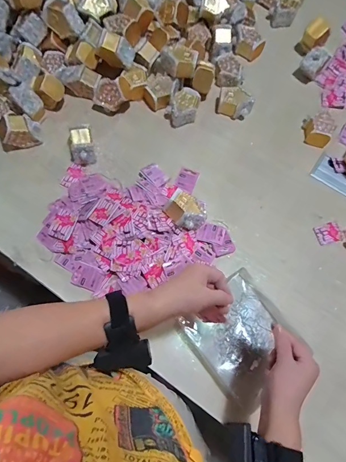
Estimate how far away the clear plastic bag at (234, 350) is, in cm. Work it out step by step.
Edge pixels: (180, 319), (255, 410)
Real size: about 23.5 cm
Apparent size = sqrt((255 - 180)^2 + (410 - 319)^2) = 118 px
Focal length: about 320 px
Distance = focal length * real size / apparent size = 320 * 23.5 / 118 = 63.7 cm
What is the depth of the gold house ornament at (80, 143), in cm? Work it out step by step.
Edge pixels: (77, 127), (85, 166)
Real size: about 9.0 cm
Apparent size = sqrt((85 - 77)^2 + (166 - 127)^2) = 40 px
Distance = focal length * real size / apparent size = 320 * 9.0 / 40 = 72.0 cm
